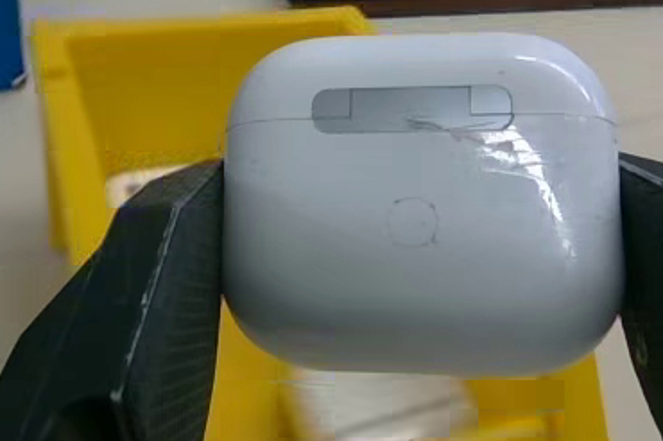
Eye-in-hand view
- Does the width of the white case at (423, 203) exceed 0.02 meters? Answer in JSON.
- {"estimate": true}
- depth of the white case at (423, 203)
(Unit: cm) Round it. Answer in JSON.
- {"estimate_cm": 9}
